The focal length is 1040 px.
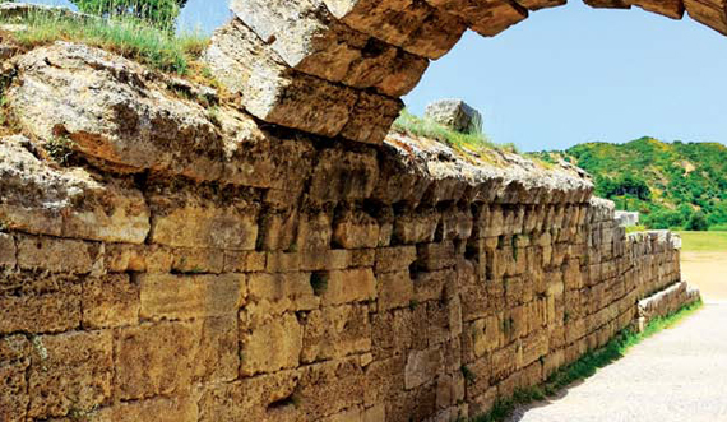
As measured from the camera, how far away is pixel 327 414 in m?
7.83

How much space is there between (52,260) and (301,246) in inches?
99.2

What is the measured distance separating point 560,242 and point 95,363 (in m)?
9.36

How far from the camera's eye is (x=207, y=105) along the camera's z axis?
6663 mm

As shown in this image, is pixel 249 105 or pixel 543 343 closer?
pixel 249 105

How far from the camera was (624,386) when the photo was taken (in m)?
13.3

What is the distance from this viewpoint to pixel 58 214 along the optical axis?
528 centimetres

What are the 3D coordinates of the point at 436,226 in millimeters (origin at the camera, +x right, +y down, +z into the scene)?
(693, 144, 9742)

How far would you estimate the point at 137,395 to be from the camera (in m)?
5.88

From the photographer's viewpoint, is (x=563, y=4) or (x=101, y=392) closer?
(x=101, y=392)

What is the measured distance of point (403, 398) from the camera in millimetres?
9102

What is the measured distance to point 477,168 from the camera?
10.5 meters

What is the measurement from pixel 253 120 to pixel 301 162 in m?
0.57

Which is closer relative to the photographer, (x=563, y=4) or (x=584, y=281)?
(x=563, y=4)

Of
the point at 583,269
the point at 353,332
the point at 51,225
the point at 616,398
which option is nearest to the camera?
the point at 51,225

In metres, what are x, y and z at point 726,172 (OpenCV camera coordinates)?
(22.29, -2.35, 62.43)

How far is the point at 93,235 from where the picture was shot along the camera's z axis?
219 inches

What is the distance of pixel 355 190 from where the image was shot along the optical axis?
8.04 metres

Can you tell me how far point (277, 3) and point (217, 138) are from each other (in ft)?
3.46

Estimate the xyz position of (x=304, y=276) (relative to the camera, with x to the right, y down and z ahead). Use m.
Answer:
(-0.43, 0.48, 7.61)

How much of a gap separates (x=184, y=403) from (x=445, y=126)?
7.10 m

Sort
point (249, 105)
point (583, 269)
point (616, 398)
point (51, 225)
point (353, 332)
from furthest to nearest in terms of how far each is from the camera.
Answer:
point (583, 269) → point (616, 398) → point (353, 332) → point (249, 105) → point (51, 225)

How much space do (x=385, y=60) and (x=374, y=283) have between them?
2058mm
